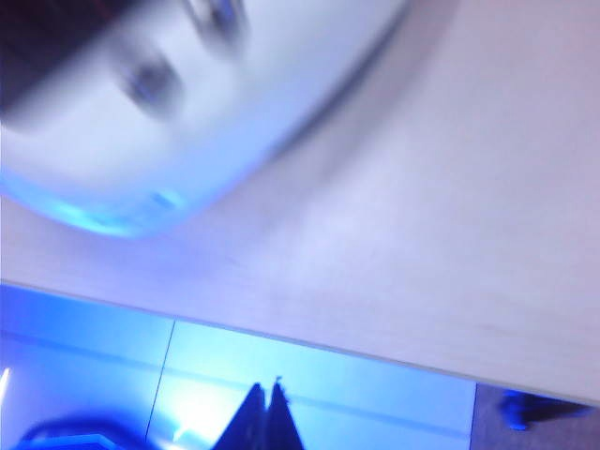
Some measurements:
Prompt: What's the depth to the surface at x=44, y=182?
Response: approx. 86 millimeters

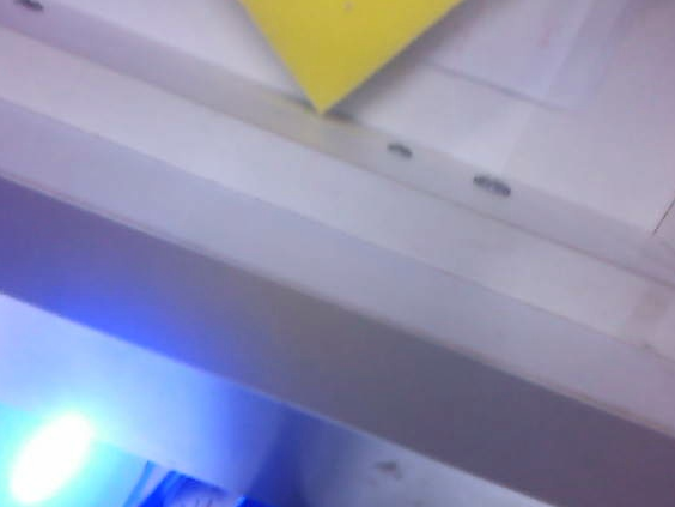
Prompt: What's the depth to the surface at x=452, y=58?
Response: approx. 186 millimeters

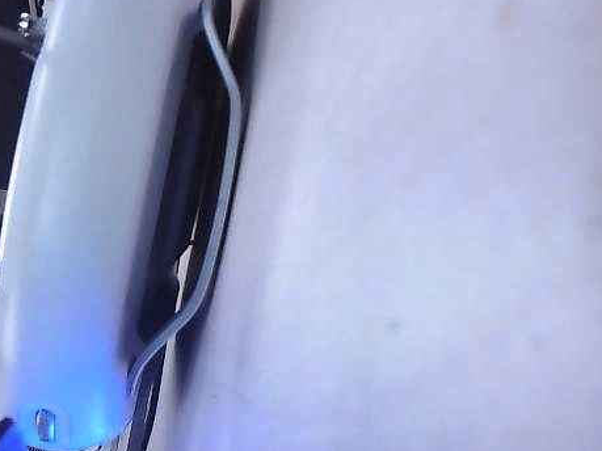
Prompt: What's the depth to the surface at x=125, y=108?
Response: approx. 153 millimeters

